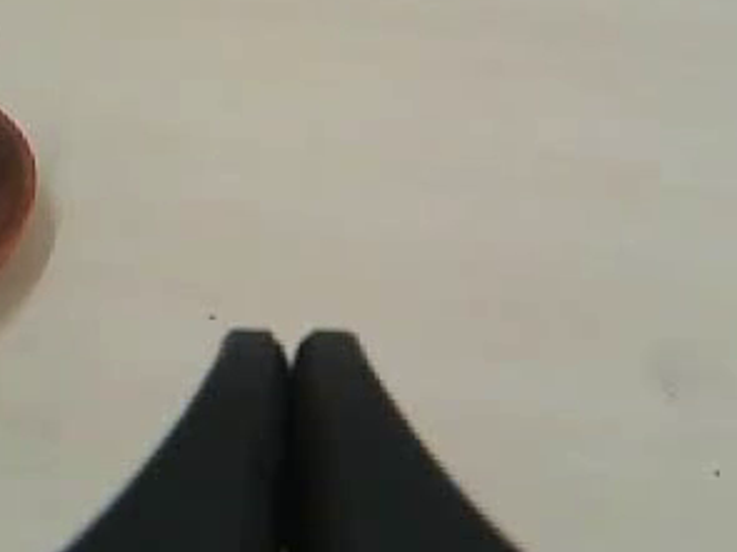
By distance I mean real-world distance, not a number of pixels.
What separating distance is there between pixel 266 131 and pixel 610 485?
0.183 m

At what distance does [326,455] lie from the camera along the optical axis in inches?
3.70

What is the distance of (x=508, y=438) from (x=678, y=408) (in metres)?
0.054

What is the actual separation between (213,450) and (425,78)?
0.416m

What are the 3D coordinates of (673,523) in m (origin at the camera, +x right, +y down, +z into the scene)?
(0.079, 0.064, 0.348)

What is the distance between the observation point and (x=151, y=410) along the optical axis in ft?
1.158

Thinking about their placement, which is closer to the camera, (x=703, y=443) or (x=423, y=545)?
(x=423, y=545)

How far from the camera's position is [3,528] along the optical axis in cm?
31.9

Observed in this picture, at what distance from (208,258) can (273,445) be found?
31.0 cm

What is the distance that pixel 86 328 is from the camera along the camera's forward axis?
373mm

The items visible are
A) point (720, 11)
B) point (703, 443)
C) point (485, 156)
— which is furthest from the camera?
point (720, 11)

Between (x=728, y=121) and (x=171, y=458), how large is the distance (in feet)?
1.444

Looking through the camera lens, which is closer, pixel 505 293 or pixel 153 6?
pixel 505 293

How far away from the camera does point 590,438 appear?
1.202 feet

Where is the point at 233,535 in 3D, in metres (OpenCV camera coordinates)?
(-0.009, 0.016, 0.081)

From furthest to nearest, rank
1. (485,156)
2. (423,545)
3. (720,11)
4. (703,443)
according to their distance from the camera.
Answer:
1. (720,11)
2. (485,156)
3. (703,443)
4. (423,545)

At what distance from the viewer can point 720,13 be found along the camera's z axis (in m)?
0.562

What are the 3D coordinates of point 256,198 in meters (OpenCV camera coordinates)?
(-0.039, -0.027, 0.428)

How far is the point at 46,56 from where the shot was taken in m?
0.480

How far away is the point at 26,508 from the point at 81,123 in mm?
171

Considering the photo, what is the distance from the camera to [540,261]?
1.380 ft

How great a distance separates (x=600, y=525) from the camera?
0.344 meters

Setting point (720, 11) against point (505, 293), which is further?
point (720, 11)
